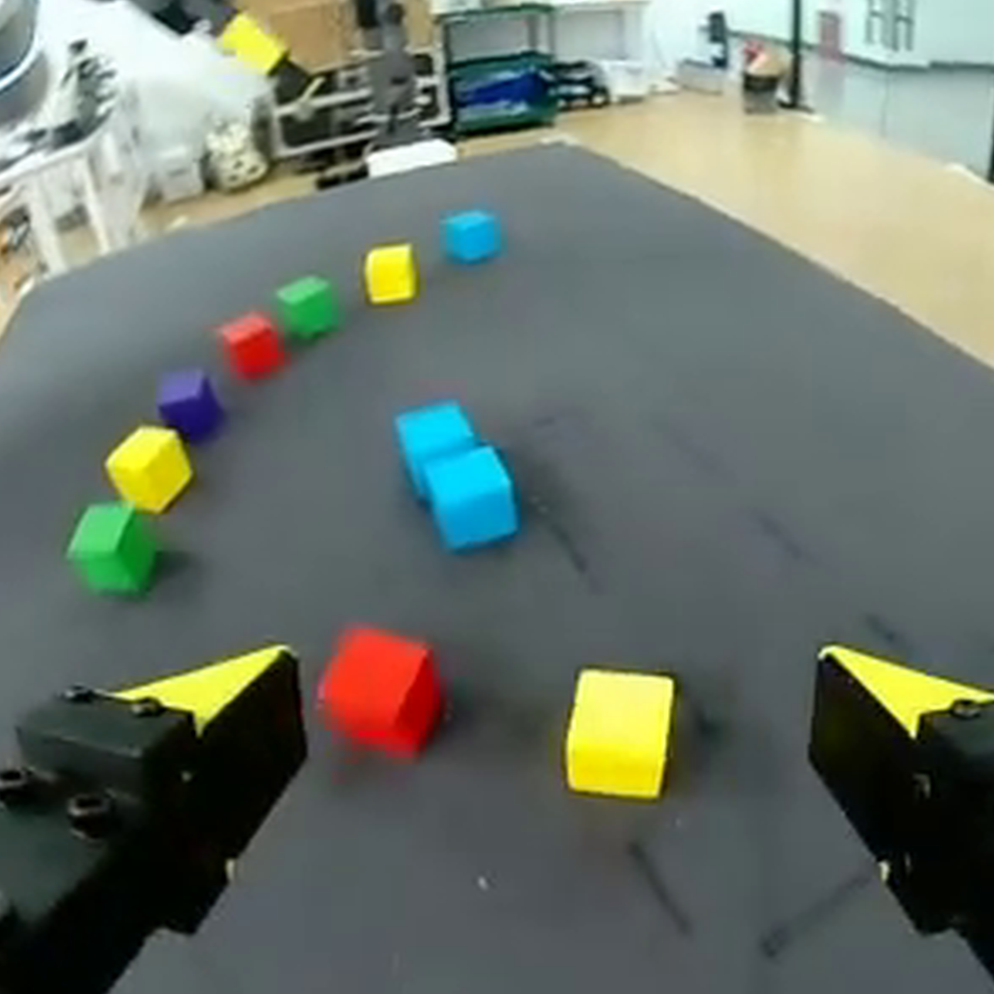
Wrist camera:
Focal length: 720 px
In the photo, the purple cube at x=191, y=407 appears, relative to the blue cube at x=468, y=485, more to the left.
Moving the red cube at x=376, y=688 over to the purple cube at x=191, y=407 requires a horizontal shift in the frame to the left.
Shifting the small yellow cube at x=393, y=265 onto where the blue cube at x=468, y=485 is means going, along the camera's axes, 88 millimetres to the right, 136 millimetres down and 199 millimetres back.
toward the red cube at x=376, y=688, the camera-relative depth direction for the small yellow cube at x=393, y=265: closer
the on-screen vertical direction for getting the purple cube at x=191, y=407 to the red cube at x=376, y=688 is down
